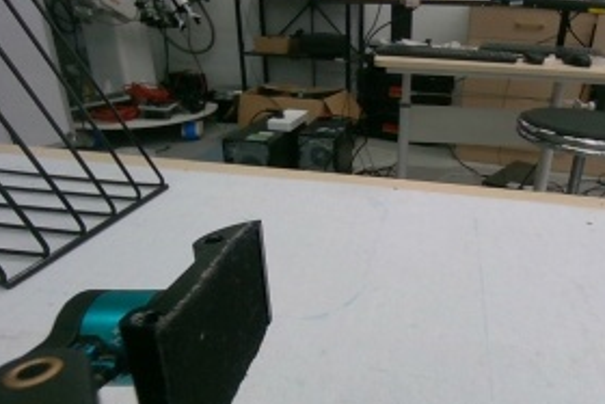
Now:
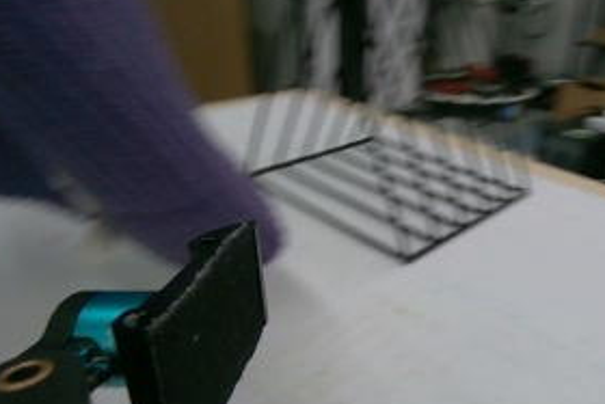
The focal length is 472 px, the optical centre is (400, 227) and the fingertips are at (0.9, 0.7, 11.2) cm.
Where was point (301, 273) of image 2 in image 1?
out of view
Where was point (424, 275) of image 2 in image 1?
[35, 292]
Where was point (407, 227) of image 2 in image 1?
[7, 249]
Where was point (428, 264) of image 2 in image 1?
[41, 280]
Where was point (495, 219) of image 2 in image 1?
[128, 218]
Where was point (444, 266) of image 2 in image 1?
[62, 277]
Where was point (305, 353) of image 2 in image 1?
out of view
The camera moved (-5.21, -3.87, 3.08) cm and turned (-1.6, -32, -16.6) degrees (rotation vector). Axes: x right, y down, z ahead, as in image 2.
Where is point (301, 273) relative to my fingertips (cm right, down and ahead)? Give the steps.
Same point in image 1: out of view, so can't triangulate
Depth ≈ 29.4 cm
Right of the camera = (x - centre x) × depth / focal length = (301 - 400) × 29.4 / 472 = -6.2 cm
Down from the camera = (y - centre y) × depth / focal length = (273 - 227) × 29.4 / 472 = 2.9 cm
Offset = (right, down, depth) - fingertips = (-6.2, 2.9, 29.4) - (0.9, 0.7, 11.2) = (-7.1, 2.2, 18.2) cm
Is that point where the fingertips would close? no
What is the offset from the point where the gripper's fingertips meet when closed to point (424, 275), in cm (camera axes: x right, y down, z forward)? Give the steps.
Same point in image 1: (35, 292)
Lens distortion: small
Without the rotation = (35, 292) rotated by (1.6, 32, 16.6) degrees = (349, 215)
Shift in x = 349 - 424 = -75 px
Pixels from centre = 349 - 400 = -51 px
Depth = (focal length × move right - pixels from centre × move ahead) / shift = (472 × (-5.21) - (-51) × 3.08) / (-75) = (-2459.12 - (-157.08)) / (-75) = -2302.04 / (-75) = 30.7 cm
Right of the camera = (x - centre x) × depth / focal length = (424 - 400) × 30.7 / 472 = 1.6 cm
Down from the camera = (y - centre y) × depth / focal length = (275 - 227) × 30.7 / 472 = 3.1 cm
Offset = (right, down, depth) - fingertips = (1.6, 3.1, 30.7) - (0.9, 0.7, 11.2) = (0.7, 2.4, 19.5) cm
Is that point where the fingertips would close? no
